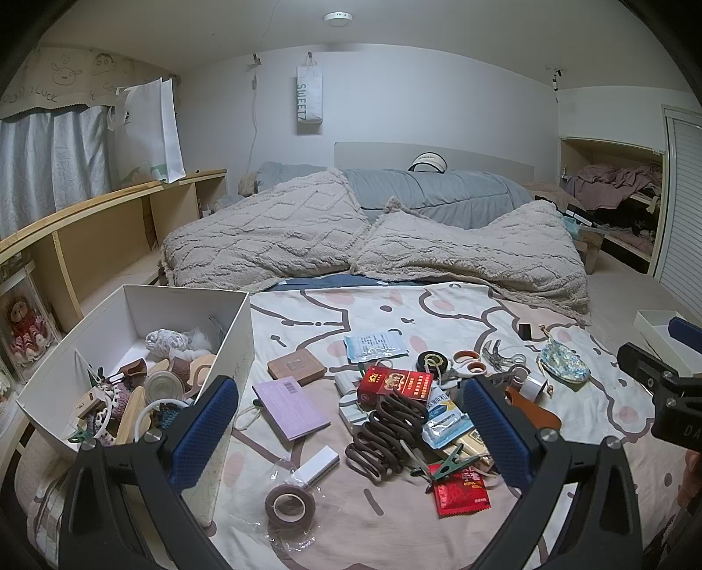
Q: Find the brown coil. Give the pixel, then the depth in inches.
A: 386,432, 10.3 in
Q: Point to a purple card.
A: 292,408
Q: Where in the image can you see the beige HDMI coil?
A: There isn't a beige HDMI coil in this view.
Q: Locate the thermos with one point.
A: I'd need a view that shows the thermos, and this one doesn't.
